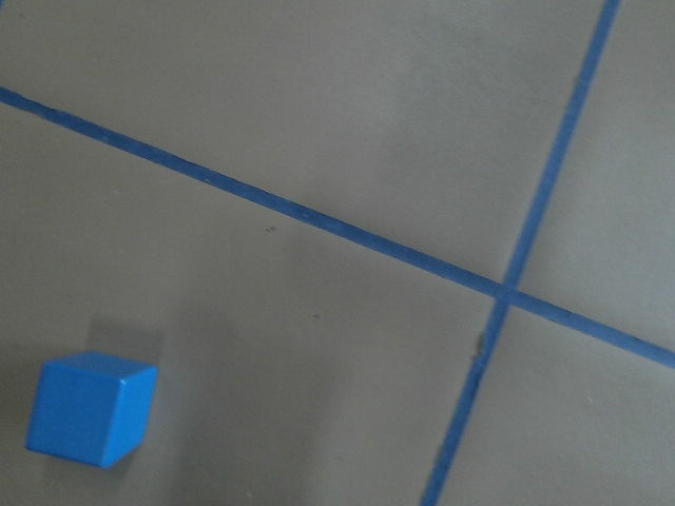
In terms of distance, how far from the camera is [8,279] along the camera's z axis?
329 millimetres

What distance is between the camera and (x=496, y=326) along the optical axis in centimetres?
31.9

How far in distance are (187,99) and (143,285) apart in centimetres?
13.0

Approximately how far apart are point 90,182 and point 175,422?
17.1 cm

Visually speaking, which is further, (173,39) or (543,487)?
(173,39)

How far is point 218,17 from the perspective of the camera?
339 millimetres

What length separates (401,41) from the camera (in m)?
0.33

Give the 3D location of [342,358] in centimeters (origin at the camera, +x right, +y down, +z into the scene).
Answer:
(0.2, 7.1, 32.0)

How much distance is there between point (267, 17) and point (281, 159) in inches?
3.96

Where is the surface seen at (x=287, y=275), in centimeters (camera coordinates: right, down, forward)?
(-3.4, 1.6, 32.5)

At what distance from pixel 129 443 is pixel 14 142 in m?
0.22

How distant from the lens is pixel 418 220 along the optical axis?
0.33 meters

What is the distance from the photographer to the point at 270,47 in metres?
0.34

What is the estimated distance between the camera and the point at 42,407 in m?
0.27

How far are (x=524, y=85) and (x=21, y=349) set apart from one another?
38.1cm

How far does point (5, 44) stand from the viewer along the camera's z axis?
342 mm

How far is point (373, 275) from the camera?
323mm

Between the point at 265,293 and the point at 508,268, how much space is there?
162mm

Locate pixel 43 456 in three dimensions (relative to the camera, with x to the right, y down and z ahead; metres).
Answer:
(-0.195, 0.136, 0.321)
